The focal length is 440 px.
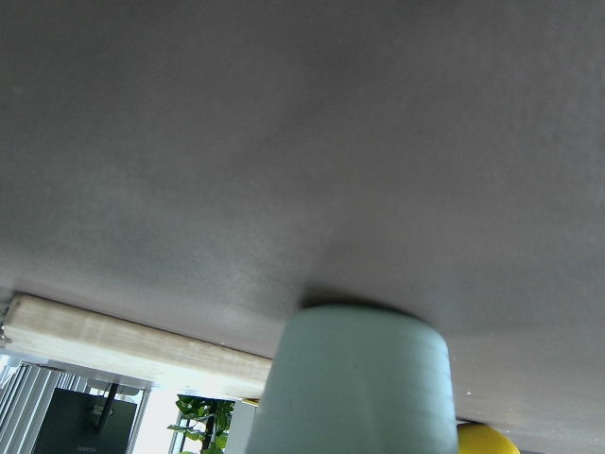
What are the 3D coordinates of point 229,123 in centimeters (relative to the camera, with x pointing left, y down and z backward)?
(1.1, -1.6, -6.7)

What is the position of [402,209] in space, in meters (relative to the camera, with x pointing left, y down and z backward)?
(-0.018, -0.003, -0.081)

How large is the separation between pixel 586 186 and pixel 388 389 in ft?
0.243

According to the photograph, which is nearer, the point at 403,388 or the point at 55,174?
the point at 55,174

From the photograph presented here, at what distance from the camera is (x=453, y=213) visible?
0.079 metres

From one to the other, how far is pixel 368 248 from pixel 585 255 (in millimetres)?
43

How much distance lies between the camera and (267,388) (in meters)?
0.133

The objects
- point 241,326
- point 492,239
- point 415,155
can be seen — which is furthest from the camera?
point 241,326

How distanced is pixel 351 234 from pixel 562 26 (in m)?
0.058

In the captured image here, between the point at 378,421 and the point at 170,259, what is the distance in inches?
2.92

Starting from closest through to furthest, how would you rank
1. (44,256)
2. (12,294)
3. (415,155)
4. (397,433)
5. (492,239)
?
1. (415,155)
2. (492,239)
3. (397,433)
4. (44,256)
5. (12,294)

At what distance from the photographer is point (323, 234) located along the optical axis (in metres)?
0.097

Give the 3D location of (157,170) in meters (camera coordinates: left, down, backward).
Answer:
(0.028, -0.011, -0.084)

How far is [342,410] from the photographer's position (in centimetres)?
11.4

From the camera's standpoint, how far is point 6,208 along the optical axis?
0.383 ft

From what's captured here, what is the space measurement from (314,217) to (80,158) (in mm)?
47

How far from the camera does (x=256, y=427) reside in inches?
4.94

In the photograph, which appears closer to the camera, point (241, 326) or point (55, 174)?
point (55, 174)

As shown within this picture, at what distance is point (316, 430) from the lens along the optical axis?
0.112 meters

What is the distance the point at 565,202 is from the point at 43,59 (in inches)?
3.21

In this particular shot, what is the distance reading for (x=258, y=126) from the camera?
6.6 cm

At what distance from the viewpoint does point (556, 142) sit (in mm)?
58
